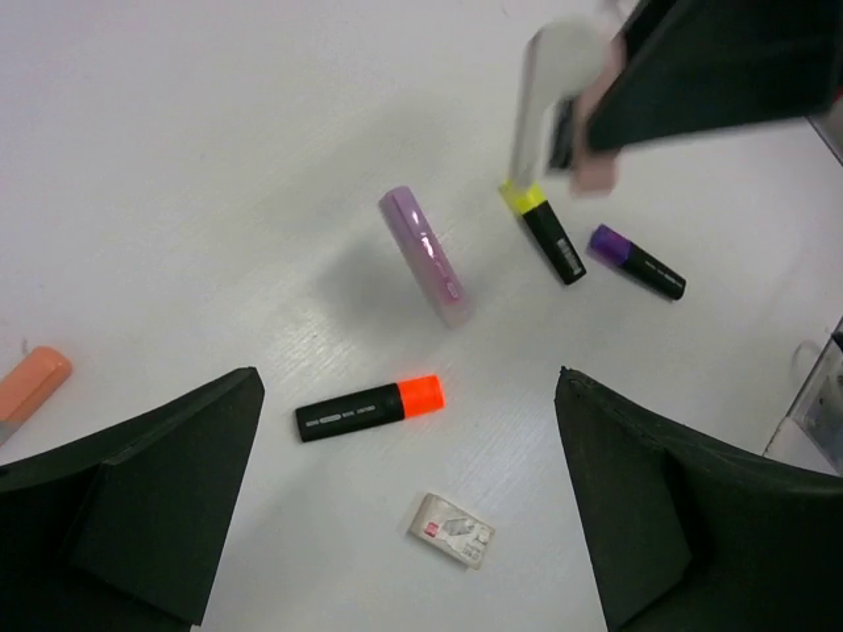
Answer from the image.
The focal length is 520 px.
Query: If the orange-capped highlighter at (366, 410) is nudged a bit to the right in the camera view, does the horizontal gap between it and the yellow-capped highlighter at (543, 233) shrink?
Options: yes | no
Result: yes
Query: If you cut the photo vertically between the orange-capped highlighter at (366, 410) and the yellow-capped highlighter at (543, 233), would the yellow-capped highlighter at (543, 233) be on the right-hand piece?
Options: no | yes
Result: yes
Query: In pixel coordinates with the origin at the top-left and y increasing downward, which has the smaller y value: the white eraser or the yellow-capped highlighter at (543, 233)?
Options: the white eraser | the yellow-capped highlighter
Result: the yellow-capped highlighter
